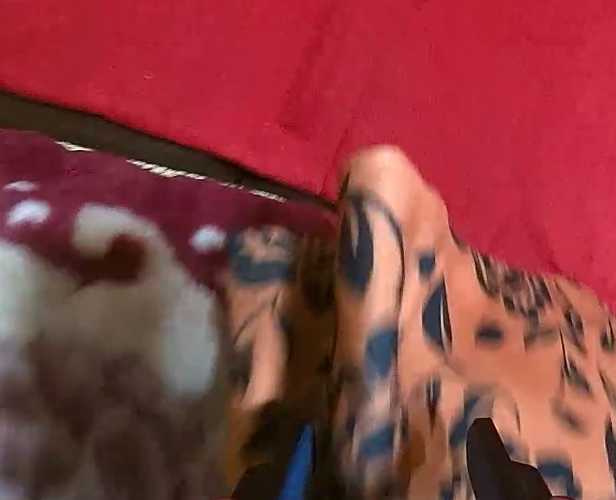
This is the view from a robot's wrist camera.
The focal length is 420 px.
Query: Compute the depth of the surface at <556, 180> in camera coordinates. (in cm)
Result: 35.3cm
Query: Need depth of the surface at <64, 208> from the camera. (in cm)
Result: 16.4cm
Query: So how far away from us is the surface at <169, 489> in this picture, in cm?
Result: 12.6cm
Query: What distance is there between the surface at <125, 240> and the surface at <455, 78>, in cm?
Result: 26.5cm
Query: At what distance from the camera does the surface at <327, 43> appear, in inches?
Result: 10.8in
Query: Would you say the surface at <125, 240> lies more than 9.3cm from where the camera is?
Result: Yes
